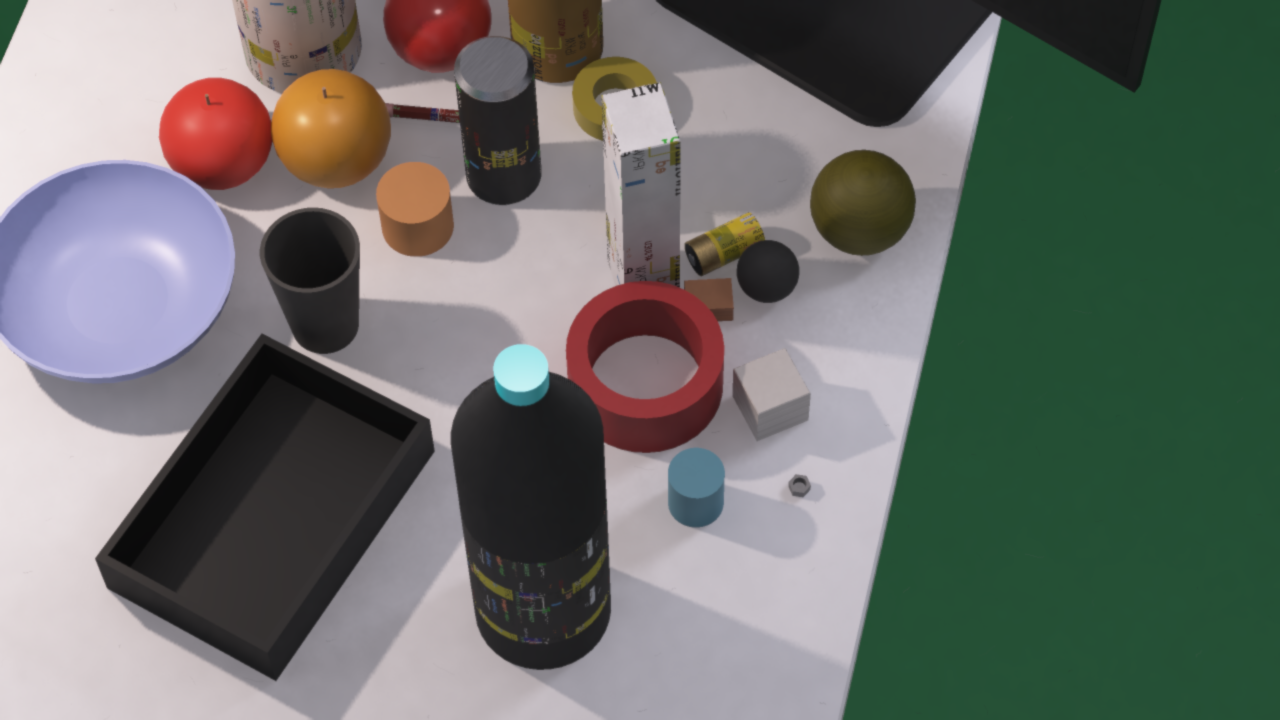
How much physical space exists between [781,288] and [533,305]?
17.1cm

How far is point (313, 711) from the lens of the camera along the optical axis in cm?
179.9

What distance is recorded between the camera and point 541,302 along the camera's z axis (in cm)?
194.7

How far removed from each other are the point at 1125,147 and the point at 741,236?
1232mm

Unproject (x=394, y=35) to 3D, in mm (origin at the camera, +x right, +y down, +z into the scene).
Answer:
(-173, -228, 2003)

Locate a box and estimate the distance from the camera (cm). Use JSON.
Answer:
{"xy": [641, 186], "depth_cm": 180.5}

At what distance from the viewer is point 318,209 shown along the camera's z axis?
187.2 cm

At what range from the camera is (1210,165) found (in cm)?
306.7

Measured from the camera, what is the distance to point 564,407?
159.6 centimetres

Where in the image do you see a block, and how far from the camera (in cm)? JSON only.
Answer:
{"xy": [714, 296], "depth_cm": 192.8}

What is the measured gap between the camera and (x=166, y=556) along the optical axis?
1.851 meters

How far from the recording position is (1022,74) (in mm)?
3128

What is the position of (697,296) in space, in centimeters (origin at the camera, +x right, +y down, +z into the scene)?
(3.9, -4.3, 192.8)

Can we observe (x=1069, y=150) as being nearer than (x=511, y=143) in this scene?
No

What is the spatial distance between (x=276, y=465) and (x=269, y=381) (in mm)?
64

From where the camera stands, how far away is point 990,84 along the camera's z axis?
3.122m

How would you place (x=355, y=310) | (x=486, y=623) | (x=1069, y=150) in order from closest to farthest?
(x=486, y=623), (x=355, y=310), (x=1069, y=150)

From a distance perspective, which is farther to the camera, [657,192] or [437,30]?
[437,30]

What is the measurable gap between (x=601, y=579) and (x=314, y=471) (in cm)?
23.8
